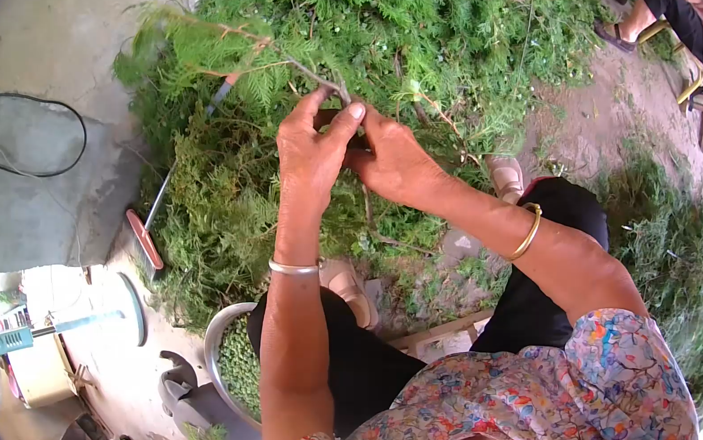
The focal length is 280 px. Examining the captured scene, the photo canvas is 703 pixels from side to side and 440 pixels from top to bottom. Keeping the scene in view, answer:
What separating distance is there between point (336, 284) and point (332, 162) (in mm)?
501

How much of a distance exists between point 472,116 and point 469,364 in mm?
609

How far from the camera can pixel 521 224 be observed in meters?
0.20

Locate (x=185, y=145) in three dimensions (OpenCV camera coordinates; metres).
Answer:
(-0.397, -0.176, 0.552)

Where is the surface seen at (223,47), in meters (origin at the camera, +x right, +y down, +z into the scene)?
(-0.130, -0.173, 0.214)

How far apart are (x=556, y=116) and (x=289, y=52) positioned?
762 millimetres

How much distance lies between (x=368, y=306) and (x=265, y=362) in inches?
16.92

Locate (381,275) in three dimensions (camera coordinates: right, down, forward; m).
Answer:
(0.080, 0.147, 0.723)

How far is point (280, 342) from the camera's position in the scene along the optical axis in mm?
243

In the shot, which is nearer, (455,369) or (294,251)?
(294,251)

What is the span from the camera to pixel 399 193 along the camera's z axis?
0.24 meters

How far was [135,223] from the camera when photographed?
0.85 meters

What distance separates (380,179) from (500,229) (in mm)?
117

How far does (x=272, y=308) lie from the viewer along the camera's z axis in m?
0.25

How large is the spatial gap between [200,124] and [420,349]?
2.655 ft

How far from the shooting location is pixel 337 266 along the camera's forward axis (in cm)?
70.4

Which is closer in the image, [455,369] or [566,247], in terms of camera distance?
[566,247]

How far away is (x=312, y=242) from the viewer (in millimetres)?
255

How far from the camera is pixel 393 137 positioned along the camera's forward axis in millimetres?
237

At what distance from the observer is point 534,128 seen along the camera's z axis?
0.62 meters
